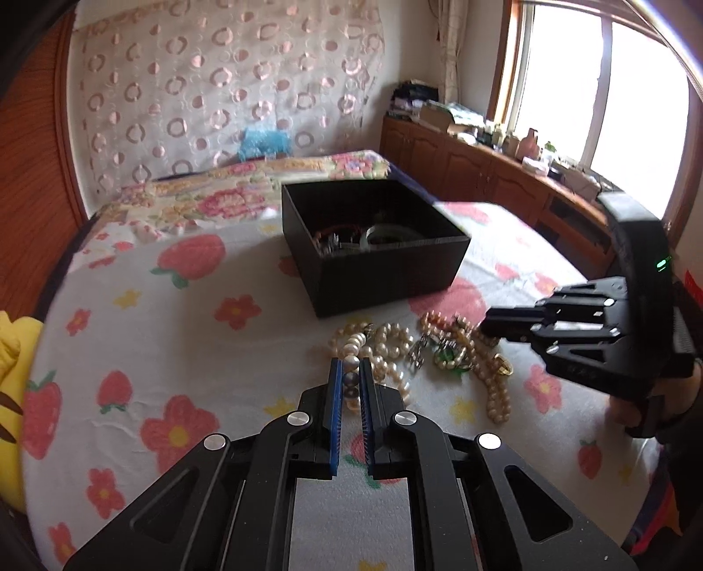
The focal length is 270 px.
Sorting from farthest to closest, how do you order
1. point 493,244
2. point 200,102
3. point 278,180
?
point 200,102 → point 278,180 → point 493,244

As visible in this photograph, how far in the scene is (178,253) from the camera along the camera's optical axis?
9.27 inches

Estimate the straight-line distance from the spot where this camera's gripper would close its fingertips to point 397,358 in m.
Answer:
0.058

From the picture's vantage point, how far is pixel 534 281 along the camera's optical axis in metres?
0.269

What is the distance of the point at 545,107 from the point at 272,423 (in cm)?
215.4

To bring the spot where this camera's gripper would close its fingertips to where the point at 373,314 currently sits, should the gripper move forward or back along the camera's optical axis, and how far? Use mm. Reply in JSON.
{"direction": "forward", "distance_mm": 75}

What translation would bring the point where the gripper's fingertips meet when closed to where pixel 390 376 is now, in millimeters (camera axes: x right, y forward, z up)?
(25, 33, -14)

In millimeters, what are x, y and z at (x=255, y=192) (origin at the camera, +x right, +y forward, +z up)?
(-387, 982, 430)

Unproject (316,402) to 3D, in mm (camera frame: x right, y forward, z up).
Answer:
(-12, 92, -37)

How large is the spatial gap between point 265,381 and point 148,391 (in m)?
0.085

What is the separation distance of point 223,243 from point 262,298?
0.313 ft

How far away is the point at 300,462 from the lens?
0.065 m

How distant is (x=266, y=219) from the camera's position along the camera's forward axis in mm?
292

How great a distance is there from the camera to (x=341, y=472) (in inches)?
4.81

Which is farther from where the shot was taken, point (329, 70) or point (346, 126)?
point (346, 126)

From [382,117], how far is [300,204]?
217.6 cm

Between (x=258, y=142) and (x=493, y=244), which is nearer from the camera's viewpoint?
(x=493, y=244)

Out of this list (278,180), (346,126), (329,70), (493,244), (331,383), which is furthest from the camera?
(346,126)

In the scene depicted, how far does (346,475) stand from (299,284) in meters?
0.150

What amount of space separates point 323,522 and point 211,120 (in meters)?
2.082

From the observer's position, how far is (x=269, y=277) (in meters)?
0.223

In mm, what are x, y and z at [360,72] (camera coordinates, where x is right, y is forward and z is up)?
(71, 1499, 1701)

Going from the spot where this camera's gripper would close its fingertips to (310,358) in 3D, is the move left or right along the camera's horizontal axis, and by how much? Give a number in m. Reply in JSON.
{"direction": "left", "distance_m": 0.026}

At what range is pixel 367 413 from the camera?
0.086 meters

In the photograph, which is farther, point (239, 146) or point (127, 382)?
point (239, 146)

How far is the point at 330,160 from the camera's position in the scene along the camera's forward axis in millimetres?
1263

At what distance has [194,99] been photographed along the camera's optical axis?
47.47 inches
